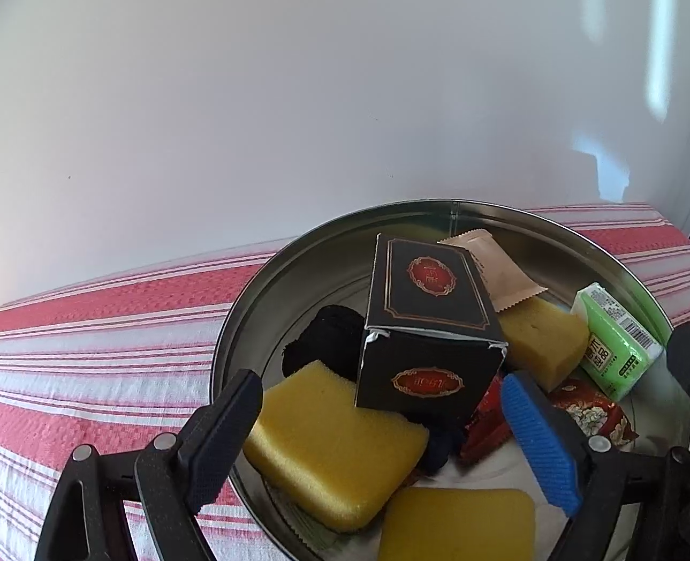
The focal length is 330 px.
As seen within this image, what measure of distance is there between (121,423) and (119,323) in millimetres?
121

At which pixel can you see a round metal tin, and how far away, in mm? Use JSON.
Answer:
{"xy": [248, 309], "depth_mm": 186}

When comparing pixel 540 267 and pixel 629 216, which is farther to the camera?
pixel 629 216

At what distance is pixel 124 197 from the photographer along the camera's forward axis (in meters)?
0.289

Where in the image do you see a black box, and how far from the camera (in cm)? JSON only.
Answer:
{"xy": [427, 336], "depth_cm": 11.5}

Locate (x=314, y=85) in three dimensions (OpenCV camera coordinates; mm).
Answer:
(-31, -170, 253)

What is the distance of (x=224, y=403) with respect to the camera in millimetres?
89

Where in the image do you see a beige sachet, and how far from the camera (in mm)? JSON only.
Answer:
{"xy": [499, 272], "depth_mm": 199}

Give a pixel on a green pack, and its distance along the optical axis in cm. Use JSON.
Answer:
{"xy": [618, 347], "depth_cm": 14.2}

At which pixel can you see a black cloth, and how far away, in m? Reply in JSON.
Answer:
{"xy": [323, 342], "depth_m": 0.181}

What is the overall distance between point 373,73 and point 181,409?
310 millimetres

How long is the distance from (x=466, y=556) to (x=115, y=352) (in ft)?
0.999

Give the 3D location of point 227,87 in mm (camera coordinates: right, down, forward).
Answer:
(-108, -169, 242)

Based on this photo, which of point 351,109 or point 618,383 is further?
point 351,109

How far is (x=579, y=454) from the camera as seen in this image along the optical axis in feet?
0.188

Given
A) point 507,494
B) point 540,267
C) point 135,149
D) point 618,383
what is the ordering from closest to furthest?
1. point 507,494
2. point 618,383
3. point 540,267
4. point 135,149

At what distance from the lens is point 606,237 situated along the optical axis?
30.1cm

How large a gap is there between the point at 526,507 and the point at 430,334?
93 mm

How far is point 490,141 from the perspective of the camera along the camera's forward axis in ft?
0.984

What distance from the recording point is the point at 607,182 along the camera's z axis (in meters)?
0.340

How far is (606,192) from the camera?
1.153 feet

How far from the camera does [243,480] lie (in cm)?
11.0
